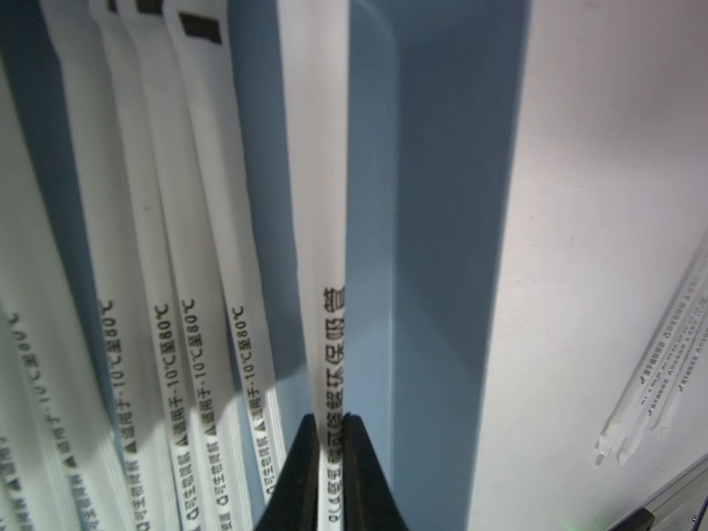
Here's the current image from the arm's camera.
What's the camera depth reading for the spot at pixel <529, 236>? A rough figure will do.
0.14 meters.

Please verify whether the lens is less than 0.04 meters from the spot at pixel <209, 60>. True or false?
False.

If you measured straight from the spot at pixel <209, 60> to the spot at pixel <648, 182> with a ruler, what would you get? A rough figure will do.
0.22 meters.

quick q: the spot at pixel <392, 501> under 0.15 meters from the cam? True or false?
True.

